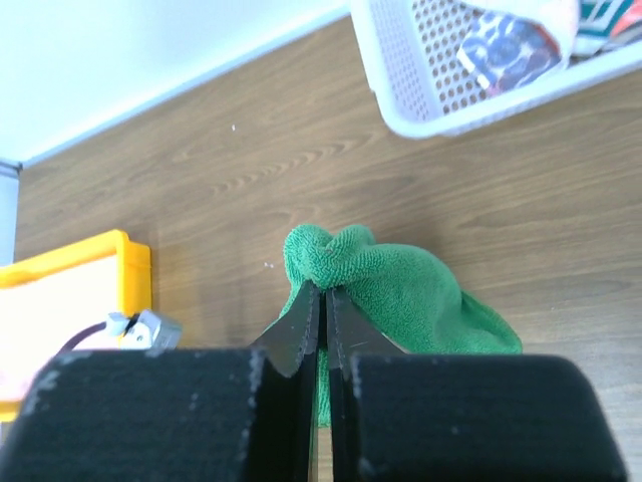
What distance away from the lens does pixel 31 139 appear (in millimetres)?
741

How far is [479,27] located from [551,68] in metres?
0.093

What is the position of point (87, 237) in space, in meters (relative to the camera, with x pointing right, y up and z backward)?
(-0.415, -0.005, -0.674)

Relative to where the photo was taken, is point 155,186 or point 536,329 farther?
point 155,186

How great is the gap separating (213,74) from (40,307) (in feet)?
1.622

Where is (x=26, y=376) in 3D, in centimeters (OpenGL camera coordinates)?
(-50.8, -24.0, -64.8)

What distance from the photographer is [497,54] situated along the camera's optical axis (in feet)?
1.322

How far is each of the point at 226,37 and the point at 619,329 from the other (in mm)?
581

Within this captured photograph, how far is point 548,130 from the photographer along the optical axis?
15.29 inches

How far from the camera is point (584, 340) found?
1.127 feet

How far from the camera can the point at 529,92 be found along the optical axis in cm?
30.9

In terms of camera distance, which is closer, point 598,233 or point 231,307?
point 598,233

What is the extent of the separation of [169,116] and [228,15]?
0.196 meters

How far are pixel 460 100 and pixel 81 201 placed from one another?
0.654 meters

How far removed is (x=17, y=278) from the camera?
67.0 cm

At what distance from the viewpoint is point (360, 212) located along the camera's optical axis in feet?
1.508

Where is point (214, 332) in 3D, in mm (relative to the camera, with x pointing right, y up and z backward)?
(-150, -129, -520)

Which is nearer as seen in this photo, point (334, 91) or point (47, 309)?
point (334, 91)

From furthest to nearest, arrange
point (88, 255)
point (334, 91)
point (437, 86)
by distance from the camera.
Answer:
point (88, 255)
point (334, 91)
point (437, 86)

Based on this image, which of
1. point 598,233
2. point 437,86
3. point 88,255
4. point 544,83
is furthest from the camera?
point 88,255

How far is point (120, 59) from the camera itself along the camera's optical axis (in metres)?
0.575

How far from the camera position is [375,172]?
0.461 metres

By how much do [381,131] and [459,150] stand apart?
95mm
